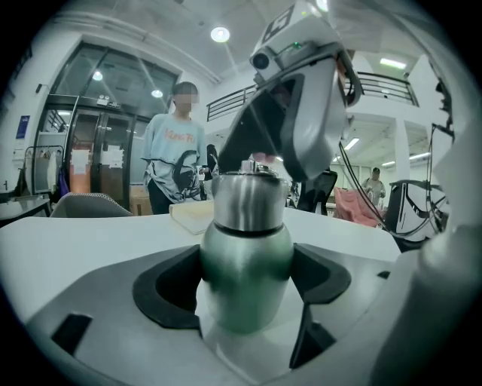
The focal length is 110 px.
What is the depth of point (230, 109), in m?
3.050
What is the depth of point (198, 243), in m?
0.214
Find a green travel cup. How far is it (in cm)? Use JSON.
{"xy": [245, 271], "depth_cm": 6.5}
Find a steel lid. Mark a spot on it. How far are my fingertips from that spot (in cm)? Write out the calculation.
Where the fingertips would meet: at (250, 243), depth ≈ 11.0 cm
Steel lid: at (248, 200), depth ≈ 6.6 cm
Forward = object depth − fingertip depth = 6.6 − 11.0 = -4.4 cm
Right of the fingertips ≈ -0.4 cm
Down from the fingertips ≈ -4.8 cm
Distance = √(forward² + right² + down²) = √((-4.4)² + (-0.4)² + (-4.8)²) = 6.5 cm
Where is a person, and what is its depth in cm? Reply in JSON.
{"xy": [173, 151], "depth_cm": 65.1}
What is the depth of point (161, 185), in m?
0.590
